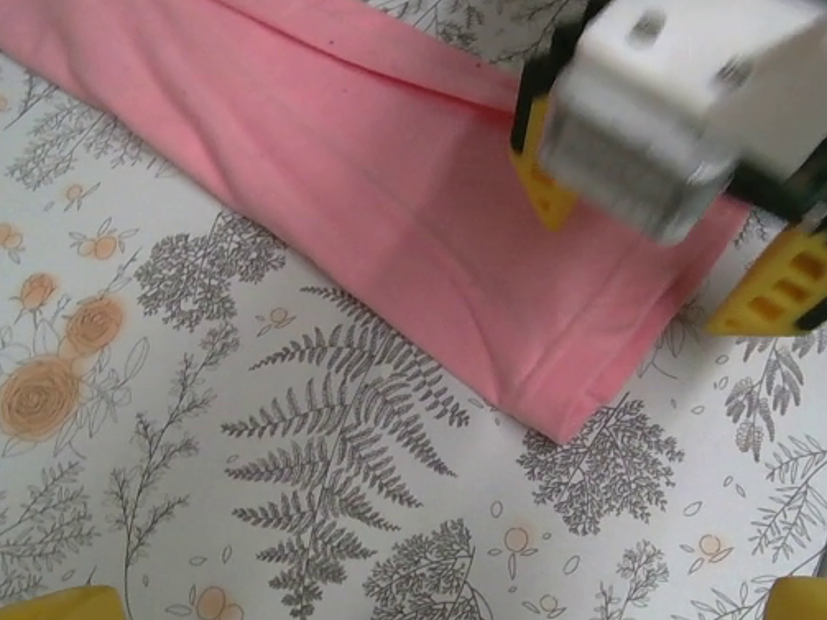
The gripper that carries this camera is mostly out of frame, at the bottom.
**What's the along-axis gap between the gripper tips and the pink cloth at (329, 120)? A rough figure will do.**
About 28 cm.

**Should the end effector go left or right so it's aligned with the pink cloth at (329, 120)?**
Left for the pink cloth at (329, 120).

